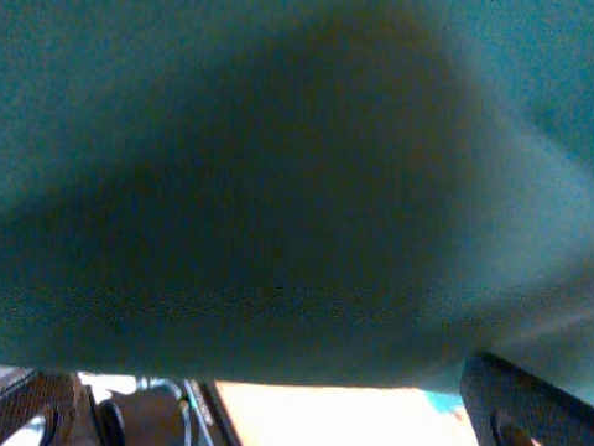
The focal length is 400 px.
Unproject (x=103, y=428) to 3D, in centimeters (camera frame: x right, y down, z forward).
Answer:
(-14.2, 15.0, 28.5)

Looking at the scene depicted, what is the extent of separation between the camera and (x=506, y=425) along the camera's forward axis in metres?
0.08

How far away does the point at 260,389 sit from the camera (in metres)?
0.31

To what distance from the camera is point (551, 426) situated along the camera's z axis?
0.07 metres

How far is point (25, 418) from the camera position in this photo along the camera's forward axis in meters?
0.07

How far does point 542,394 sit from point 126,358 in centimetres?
7.8

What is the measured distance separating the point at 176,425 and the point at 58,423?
25.1 centimetres

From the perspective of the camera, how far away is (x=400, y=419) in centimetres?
22.8

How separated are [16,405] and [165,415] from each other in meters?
0.27

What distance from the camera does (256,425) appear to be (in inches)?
12.08

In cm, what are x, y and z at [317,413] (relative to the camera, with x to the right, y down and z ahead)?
(1.3, 12.7, 26.8)

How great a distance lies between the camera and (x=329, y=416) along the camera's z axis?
26.0 centimetres

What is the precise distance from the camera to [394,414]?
230 mm

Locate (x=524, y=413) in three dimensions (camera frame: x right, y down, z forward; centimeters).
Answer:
(4.2, 3.5, 7.6)

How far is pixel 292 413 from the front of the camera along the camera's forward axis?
282 mm
